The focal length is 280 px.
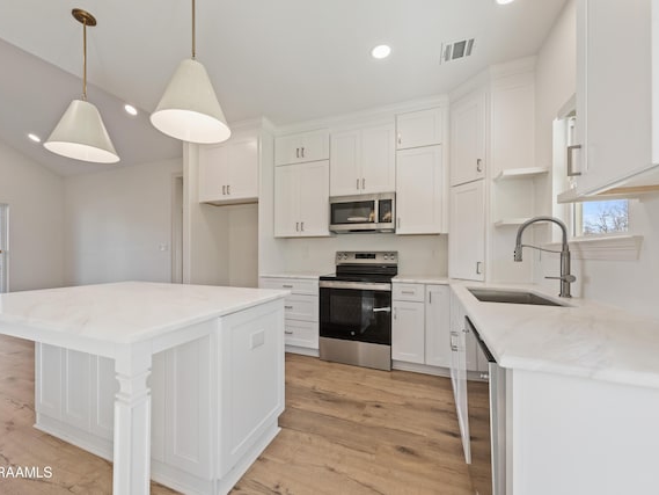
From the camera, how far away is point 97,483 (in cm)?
139

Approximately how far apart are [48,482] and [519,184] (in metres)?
3.66

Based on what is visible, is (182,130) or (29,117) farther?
(29,117)

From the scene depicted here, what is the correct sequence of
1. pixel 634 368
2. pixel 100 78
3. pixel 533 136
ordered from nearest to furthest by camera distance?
1. pixel 634 368
2. pixel 533 136
3. pixel 100 78

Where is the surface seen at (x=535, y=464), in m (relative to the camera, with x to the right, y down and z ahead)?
(0.48, 0.50, 0.67)

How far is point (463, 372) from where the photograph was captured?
1.57 metres

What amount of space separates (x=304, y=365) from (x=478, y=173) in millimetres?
2490

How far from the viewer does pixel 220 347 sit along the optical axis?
4.19 feet

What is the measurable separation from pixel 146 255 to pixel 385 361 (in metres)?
4.44

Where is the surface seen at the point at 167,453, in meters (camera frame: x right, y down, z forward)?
(-0.80, 1.01, 1.35)

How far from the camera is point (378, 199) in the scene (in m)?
3.18

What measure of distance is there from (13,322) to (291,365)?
86.8 inches

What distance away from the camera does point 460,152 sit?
275 cm

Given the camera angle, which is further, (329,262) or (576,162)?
(329,262)

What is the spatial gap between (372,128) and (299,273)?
1.94 metres

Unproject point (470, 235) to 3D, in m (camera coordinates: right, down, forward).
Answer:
(1.29, -0.11, 2.65)

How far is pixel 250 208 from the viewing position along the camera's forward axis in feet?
13.9

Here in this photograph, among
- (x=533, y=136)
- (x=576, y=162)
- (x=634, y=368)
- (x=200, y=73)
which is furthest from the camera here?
(x=533, y=136)

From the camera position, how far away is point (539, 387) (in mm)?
672

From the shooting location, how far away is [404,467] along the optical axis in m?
1.56

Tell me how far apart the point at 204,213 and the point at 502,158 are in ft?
11.5

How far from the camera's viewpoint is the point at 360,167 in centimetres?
328

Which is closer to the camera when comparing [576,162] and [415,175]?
[576,162]
